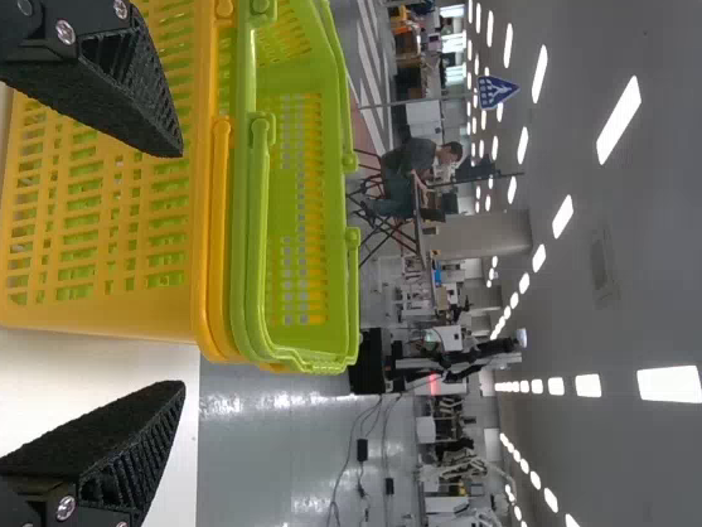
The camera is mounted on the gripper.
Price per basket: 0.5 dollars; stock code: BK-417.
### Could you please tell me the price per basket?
The price is 0.5 dollars per basket.

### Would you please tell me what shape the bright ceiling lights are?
The ceiling lights are rectangular panels.

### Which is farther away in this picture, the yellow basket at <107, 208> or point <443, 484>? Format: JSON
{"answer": "point <443, 484>"}

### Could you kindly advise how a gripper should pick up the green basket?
Please grip it gently by its handle or rim and lift slowly, so that it separates from the yellow basket without dragging it along.

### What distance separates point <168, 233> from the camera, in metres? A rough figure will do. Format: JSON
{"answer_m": 0.3}

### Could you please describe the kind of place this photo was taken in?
It is a large indoor workspace with a shiny floor, rows of ceiling lights and equipment in the background.

